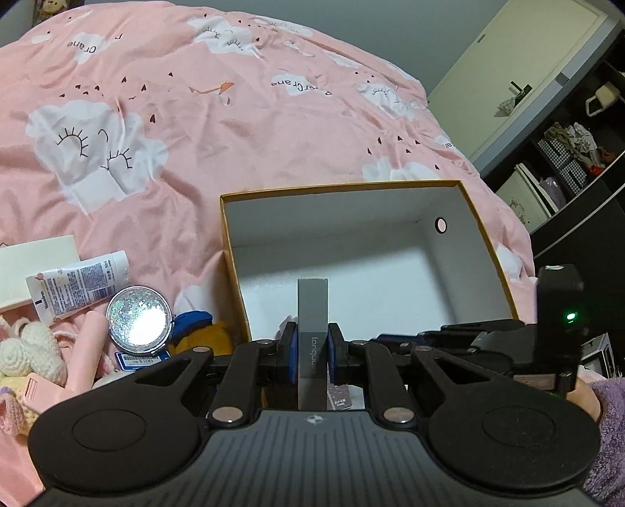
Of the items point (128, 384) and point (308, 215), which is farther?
point (308, 215)

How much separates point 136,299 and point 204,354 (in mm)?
218

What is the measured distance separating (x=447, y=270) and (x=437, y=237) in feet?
0.167

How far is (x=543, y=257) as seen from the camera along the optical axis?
1495mm

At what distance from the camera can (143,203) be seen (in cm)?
30.5

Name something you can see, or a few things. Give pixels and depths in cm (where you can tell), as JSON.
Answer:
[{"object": "flat white box", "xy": [35, 261]}, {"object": "open cardboard box", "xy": [484, 234], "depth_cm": 31.7}, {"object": "white cream tube", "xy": [78, 285], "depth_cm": 21.4}, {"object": "round glittery compact", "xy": [139, 314], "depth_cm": 25.1}, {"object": "slim grey carton", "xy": [311, 332], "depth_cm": 13.7}, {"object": "cream crocheted toy", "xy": [27, 351]}]

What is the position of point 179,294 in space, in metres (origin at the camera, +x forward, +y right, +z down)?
(0.302, -0.152, 0.038)

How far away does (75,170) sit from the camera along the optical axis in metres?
0.272

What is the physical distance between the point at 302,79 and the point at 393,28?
1.790m

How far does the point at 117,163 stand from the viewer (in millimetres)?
313

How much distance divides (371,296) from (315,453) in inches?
13.18

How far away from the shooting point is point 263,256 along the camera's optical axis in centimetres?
35.8

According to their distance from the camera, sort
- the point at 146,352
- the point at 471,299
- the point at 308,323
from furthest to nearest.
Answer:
1. the point at 471,299
2. the point at 146,352
3. the point at 308,323

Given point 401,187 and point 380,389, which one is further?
point 401,187

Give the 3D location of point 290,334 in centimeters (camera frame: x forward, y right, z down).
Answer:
(13.4, -1.1, 3.4)

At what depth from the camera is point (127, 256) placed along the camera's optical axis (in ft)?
0.886

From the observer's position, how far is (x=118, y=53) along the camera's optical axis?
1.252ft

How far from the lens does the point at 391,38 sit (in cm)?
172.6
